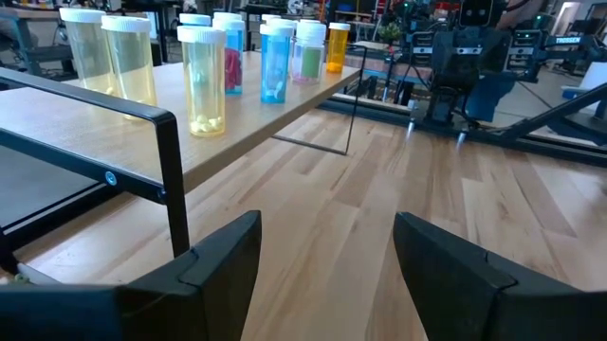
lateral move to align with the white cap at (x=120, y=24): Left: 11.8 centimeters
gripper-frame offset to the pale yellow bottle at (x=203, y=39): Left: 6.5 centimeters, up: 6.7 centimeters, forward: 8.2 centimeters
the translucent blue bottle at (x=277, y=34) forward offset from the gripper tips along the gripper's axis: 17.3 centimeters
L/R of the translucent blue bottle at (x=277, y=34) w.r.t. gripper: Left
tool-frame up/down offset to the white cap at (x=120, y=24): Up: 7.7 centimeters
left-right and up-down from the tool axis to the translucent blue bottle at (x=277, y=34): Left: 3.3 centimeters, up: 7.6 centimeters
